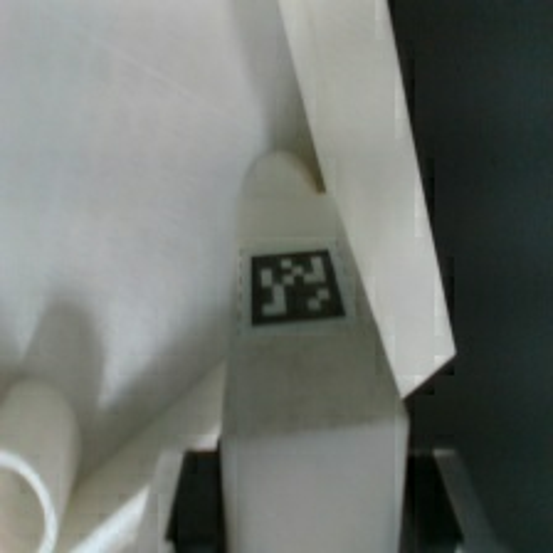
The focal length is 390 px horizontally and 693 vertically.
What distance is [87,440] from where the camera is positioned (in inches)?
6.82

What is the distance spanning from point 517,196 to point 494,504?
3.52 inches

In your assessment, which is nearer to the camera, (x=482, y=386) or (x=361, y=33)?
(x=361, y=33)

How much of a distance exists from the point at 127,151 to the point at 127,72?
0.64 inches

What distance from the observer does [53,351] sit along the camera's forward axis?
0.16m

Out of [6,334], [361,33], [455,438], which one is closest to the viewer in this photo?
[361,33]

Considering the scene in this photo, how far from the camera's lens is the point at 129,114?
142 millimetres

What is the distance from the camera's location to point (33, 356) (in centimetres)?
16.3

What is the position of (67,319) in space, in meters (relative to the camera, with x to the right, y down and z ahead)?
(-0.087, 0.011, 0.161)

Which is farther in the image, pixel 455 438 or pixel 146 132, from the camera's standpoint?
pixel 455 438

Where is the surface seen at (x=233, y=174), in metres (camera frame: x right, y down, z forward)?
(-0.018, -0.021, 0.148)

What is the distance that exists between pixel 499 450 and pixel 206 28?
16.7 centimetres

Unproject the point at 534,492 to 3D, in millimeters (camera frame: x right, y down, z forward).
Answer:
(125, 61, 191)

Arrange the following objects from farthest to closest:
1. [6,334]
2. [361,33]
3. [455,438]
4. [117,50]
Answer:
[455,438] → [6,334] → [117,50] → [361,33]

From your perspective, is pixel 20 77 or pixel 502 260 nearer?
pixel 20 77

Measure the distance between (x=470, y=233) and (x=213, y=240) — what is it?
0.10 metres

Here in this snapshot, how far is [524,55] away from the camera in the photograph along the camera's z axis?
143 mm

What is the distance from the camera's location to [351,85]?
115 mm

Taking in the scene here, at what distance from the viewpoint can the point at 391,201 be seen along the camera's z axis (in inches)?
4.89

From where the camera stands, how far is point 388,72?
4.48 inches

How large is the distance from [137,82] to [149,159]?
0.052ft

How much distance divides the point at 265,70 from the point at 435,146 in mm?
67

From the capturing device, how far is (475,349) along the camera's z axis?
17.1 centimetres
